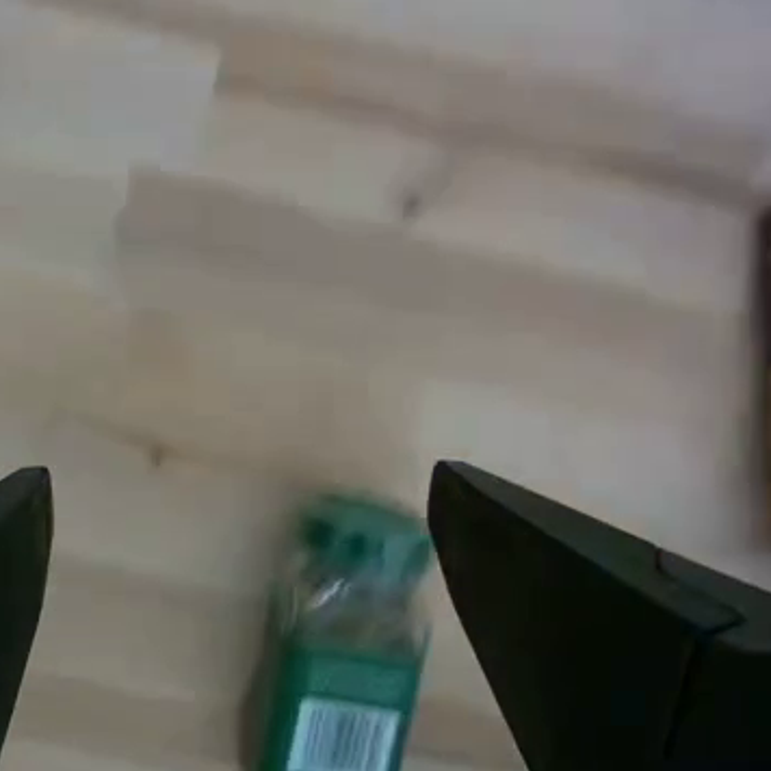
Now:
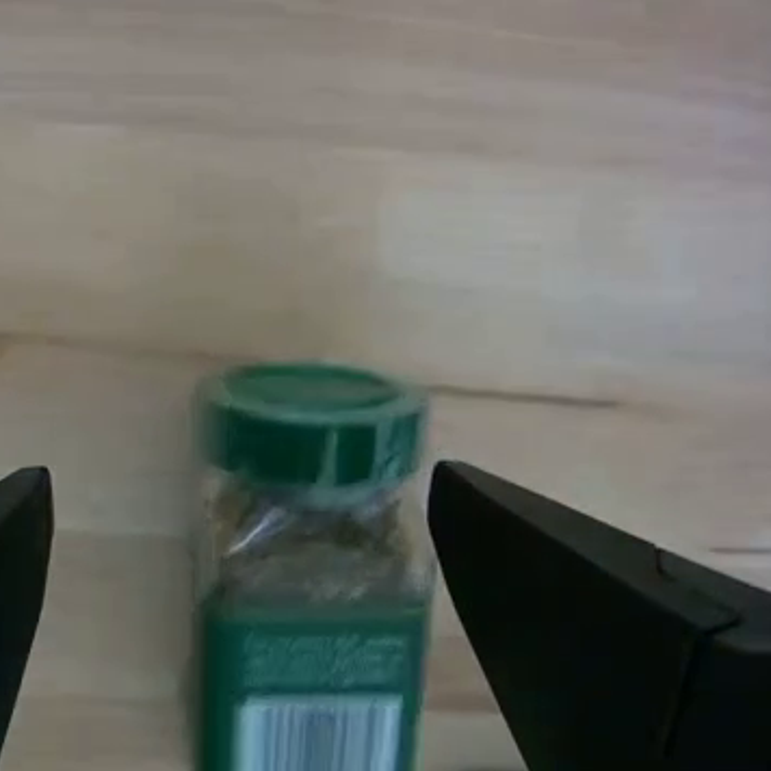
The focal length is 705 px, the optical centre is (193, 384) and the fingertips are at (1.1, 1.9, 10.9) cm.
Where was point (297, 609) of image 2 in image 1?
[344, 646]
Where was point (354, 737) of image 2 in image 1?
[365, 739]
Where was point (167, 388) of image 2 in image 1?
[273, 503]
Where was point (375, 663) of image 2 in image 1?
[388, 687]
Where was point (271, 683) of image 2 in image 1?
[323, 690]
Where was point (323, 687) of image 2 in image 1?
[354, 698]
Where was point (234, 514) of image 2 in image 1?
[314, 579]
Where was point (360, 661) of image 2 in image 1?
[379, 684]
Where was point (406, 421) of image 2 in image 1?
[421, 544]
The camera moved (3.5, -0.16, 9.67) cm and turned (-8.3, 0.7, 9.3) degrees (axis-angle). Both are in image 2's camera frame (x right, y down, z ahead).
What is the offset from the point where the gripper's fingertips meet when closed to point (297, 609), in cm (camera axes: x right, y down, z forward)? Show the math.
Match in image 1: (344, 646)
Lens distortion: small
With the camera's turn undone = (344, 646) rotated by (8.3, -0.7, -9.3) degrees = (360, 509)
Disparity in y = 509 - 609 = -100 px
Pixels from centre = 509 - 384 = 125 px
Depth = (focal length × move down - pixels from centre × move ahead) / disparity = (705 × (-0.16) - 125 × 9.67) / (-100) = (-112.8 - 1208.75) / (-100) = -1321.55 / (-100) = 13.2 cm
Right of the camera = (x - centre x) × depth / focal length = (297 - 193) × 13.2 / 705 = 1.9 cm
Down from the camera = (y - centre y) × depth / focal length = (609 - 384) × 13.2 / 705 = 4.2 cm
From the fingertips = (right, down, depth) - fingertips = (1.9, 4.2, 13.2) - (1.1, 1.9, 10.9) = (0.8, 2.3, 2.3) cm
Between the fingers? no
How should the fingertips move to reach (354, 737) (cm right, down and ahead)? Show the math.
Match in image 1: (365, 739)
Lens distortion: small
With the camera's turn undone = (365, 739) rotated by (8.3, -0.7, -9.3) degrees = (390, 589)
Disparity in y = 589 - 737 = -148 px
Pixels from centre = 589 - 384 = 205 px
Depth = (focal length × move down - pixels from centre × move ahead) / disparity = (705 × (-0.16) - 205 × 9.67) / (-148) = (-112.8 - 1982.35) / (-148) = -2095.15 / (-148) = 14.2 cm
Right of the camera = (x - centre x) × depth / focal length = (354 - 193) × 14.2 / 705 = 3.2 cm
Down from the camera = (y - centre y) × depth / focal length = (737 - 384) × 14.2 / 705 = 7.1 cm
From the fingertips = (right, down, depth) - fingertips = (3.2, 7.1, 14.2) - (1.1, 1.9, 10.9) = (2.1, 5.2, 3.3) cm
Between the fingers? no
